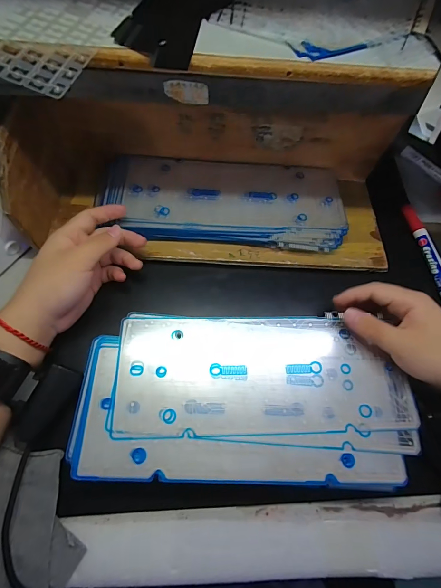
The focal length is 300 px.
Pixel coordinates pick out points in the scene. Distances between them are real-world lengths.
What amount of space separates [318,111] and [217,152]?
0.131 meters

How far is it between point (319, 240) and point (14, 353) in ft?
1.118

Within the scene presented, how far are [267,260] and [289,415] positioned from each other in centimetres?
18.0

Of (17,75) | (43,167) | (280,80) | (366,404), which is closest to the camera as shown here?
(17,75)

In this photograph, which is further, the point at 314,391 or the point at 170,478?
the point at 314,391

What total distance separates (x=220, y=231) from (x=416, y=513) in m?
0.353

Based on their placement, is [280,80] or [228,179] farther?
[228,179]

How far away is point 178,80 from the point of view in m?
0.237

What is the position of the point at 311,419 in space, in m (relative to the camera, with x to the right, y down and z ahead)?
(0.083, 0.115, 0.275)

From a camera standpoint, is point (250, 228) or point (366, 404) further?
point (250, 228)

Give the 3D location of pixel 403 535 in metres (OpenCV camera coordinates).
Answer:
(0.174, 0.229, 0.285)

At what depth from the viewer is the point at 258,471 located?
0.258 m

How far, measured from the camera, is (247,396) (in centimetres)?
27.9

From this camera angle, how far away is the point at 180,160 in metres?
0.410

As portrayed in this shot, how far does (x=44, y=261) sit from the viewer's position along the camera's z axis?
282 millimetres

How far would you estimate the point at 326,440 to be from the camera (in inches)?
10.60

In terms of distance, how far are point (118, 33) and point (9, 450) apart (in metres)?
0.368

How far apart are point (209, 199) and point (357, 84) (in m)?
0.193

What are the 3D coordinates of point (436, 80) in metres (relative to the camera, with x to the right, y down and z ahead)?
(0.165, -0.163, 0.229)

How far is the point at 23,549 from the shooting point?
25.8 centimetres

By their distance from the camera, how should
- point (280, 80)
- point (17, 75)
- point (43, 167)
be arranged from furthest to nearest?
point (43, 167) > point (280, 80) > point (17, 75)

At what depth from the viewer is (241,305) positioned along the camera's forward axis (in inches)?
14.15

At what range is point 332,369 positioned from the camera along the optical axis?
0.294 metres
